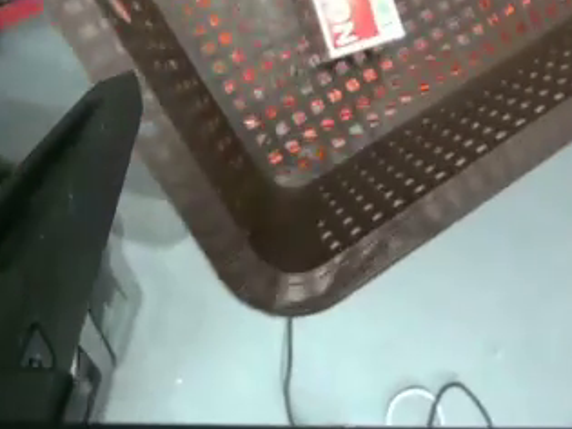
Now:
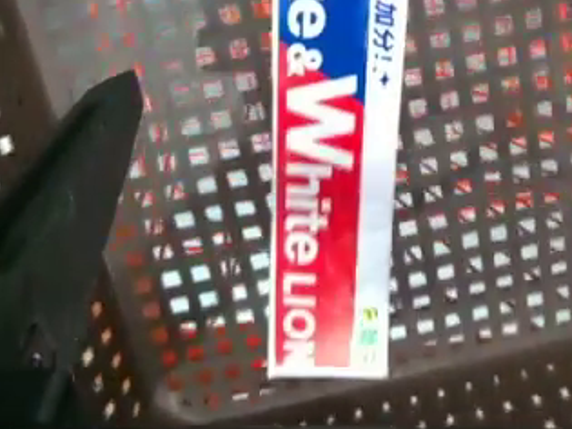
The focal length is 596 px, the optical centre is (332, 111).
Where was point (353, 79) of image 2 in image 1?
out of view
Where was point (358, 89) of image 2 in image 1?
out of view
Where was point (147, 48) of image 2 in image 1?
out of view
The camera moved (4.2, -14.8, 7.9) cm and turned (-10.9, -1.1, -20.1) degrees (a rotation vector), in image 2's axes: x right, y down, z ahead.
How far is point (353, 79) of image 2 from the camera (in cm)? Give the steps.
Same point in image 1: out of view, so can't triangulate
Estimated depth ~ 15.7 cm
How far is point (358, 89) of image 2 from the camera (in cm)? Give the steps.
Same point in image 1: out of view, so can't triangulate
Estimated depth ~ 15.8 cm
